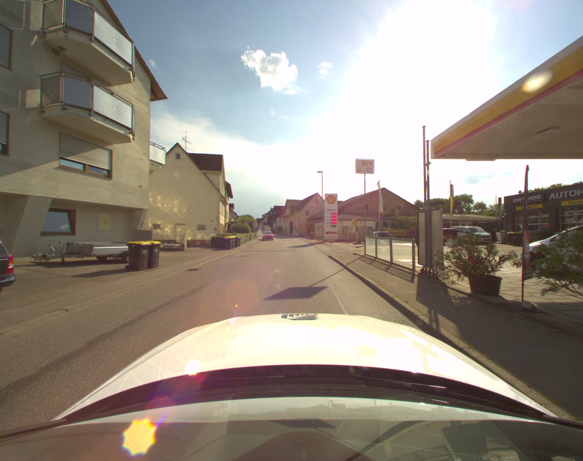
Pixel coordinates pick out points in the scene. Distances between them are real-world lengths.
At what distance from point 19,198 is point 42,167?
4.29 ft

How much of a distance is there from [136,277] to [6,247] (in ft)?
10.3

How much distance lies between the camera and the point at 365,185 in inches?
477

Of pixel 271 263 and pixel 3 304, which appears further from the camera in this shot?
pixel 271 263

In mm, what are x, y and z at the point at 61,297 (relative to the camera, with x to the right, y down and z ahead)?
(-5246, 1500, 5274)

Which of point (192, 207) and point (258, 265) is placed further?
point (192, 207)

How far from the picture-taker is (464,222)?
43180 millimetres

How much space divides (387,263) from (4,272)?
34.5ft

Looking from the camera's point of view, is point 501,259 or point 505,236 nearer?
point 501,259

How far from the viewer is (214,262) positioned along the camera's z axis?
461 inches

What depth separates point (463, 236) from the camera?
4.78 metres

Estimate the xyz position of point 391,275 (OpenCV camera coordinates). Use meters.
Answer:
(3.01, 1.32, 6.65)

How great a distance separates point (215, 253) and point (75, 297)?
11.3m

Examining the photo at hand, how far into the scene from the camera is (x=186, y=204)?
22838 mm

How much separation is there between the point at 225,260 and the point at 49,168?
7.64m

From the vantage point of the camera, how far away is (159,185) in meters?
22.6

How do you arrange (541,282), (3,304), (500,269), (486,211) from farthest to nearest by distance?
(486,211) > (3,304) > (500,269) > (541,282)

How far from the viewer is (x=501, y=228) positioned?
27372 millimetres

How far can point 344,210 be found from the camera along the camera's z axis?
44.9 metres

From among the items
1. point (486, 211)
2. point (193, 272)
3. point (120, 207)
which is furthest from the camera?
point (486, 211)

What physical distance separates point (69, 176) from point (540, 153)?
65.5 feet

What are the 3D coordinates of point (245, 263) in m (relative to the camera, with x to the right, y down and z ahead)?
(-2.28, 1.59, 11.21)

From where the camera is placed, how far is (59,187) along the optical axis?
8.85 metres
